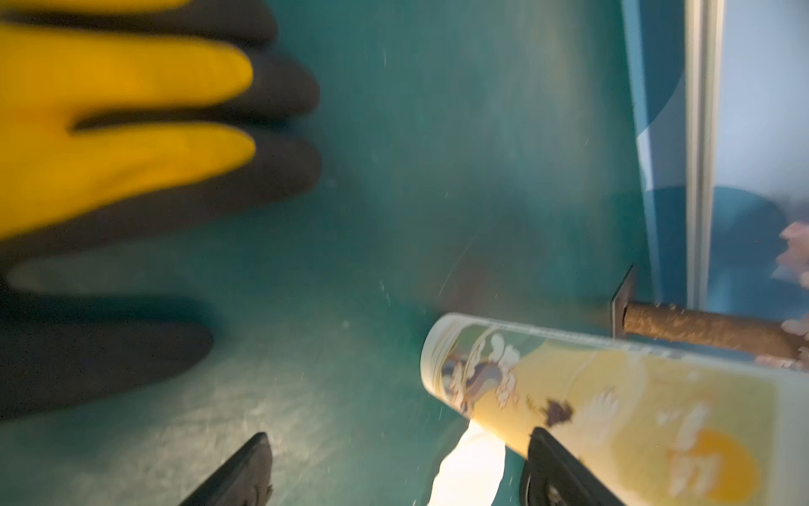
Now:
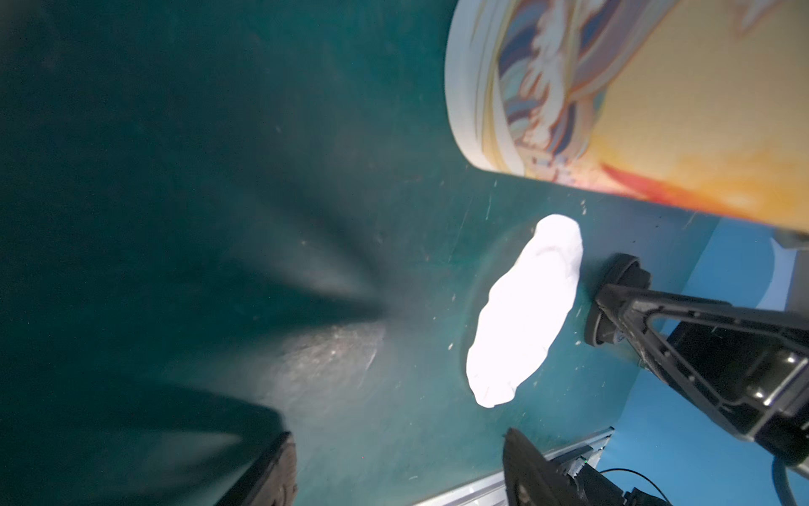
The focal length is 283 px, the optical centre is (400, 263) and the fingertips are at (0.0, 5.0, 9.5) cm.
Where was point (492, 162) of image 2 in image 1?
[440, 391]
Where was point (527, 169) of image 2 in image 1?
[451, 404]
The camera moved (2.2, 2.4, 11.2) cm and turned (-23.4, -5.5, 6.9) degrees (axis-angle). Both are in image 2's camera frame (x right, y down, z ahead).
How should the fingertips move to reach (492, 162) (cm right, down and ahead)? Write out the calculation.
Same point in image 1: (440, 391)
Lens distortion: small, but non-square pixels can throw off triangulation
Estimated depth ≈ 9.5 cm
Right of the camera ≈ 3.1 cm
Down from the camera ≈ -3.2 cm
From the fingertips = (right, down, depth) - fingertips = (3.1, -3.2, 9.5) - (0.0, 5.0, 9.5) = (3.1, -8.2, 0.0) cm
If I closed now, would that point be between the fingertips? no
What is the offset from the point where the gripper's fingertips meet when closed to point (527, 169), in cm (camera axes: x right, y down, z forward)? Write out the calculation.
Same point in image 1: (451, 404)
Lens distortion: small, but non-square pixels can throw off triangulation
Estimated depth ≈ 8.6 cm
Right of the camera = (x - centre x) * depth / focal length = (527 - 400) * 8.6 / 283 = 3.9 cm
Down from the camera = (y - centre y) * depth / focal length = (169 - 263) * 8.6 / 283 = -2.9 cm
From the fingertips = (right, down, depth) - fingertips = (3.9, -2.9, 8.6) - (0.0, 5.0, 9.5) = (3.9, -7.9, -0.9) cm
If I closed now, would that point be between the fingertips? no
